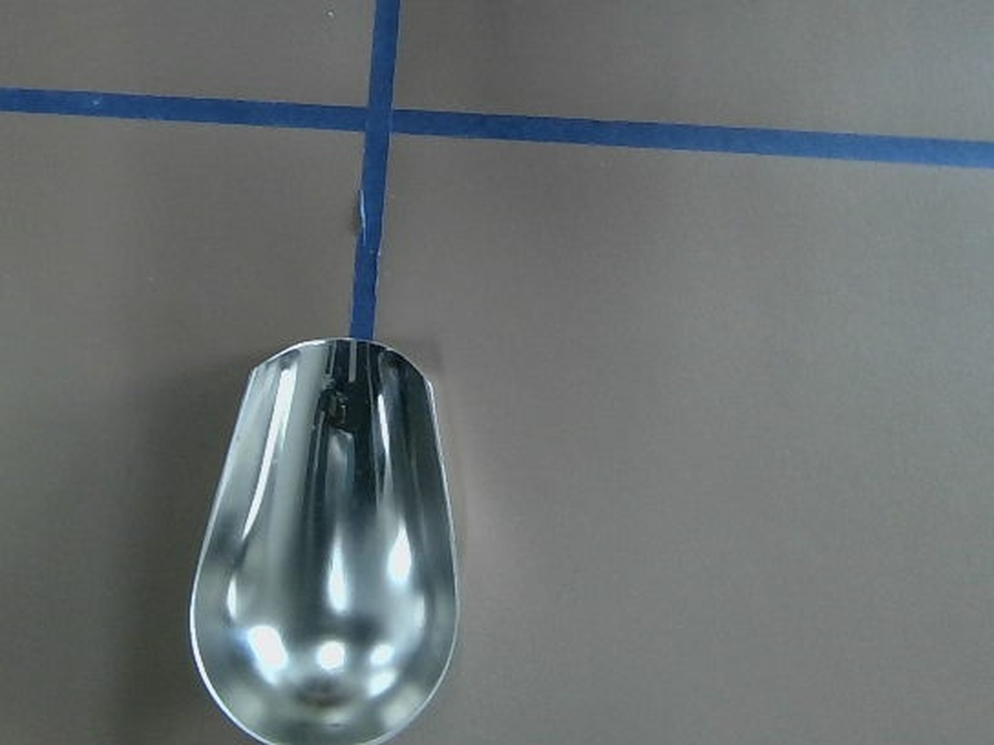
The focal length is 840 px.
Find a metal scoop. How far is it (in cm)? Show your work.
Pixel: (326, 585)
Edge pixels: (205, 541), (452, 541)
Apparent size = 452 - 205 = 247 px
True size: about 9.4 cm
Distance from the camera = focal length * true size / apparent size = 840 * 9.4 / 247 = 32.0 cm
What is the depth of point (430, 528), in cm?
32.8
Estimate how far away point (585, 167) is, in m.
0.337
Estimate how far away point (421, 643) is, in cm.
32.0
